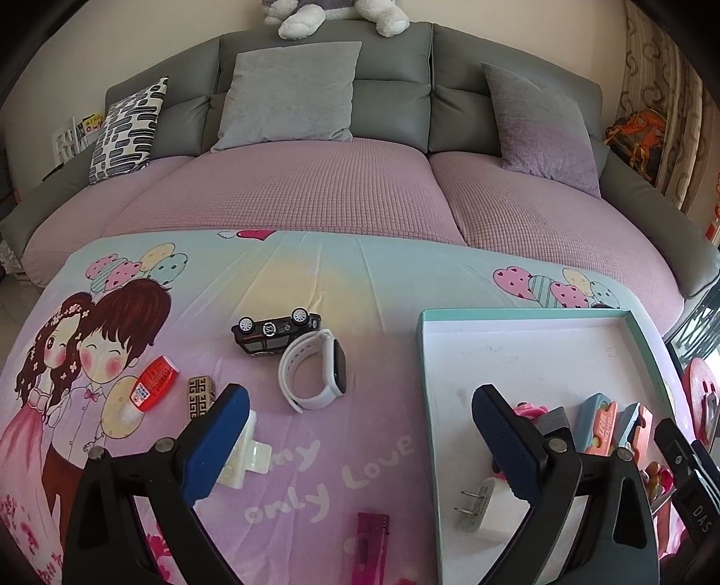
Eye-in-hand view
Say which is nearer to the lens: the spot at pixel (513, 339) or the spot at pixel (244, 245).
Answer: The spot at pixel (513, 339), I think.
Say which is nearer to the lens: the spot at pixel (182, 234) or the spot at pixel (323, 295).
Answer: The spot at pixel (323, 295), I think.
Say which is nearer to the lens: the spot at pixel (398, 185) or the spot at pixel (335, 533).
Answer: The spot at pixel (335, 533), I think.
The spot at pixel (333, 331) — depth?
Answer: Roughly 240mm from the viewpoint.
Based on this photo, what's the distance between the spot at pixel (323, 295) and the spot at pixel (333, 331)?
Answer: Roughly 43mm in a straight line.
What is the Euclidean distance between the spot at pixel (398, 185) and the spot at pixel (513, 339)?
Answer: Close to 362mm.
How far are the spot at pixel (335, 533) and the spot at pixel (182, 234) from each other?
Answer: Just about 418mm.
